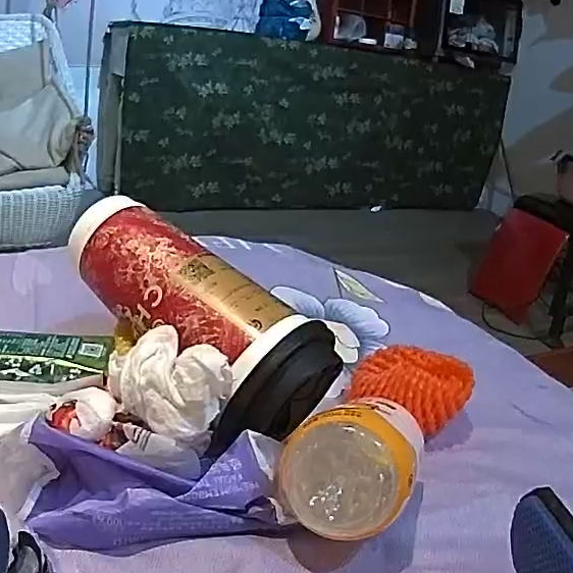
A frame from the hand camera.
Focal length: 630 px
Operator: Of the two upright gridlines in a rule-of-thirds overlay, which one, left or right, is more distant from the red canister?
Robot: right
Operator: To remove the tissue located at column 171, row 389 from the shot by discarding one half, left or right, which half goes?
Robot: left
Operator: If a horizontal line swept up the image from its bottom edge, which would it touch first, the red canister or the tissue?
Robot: the tissue
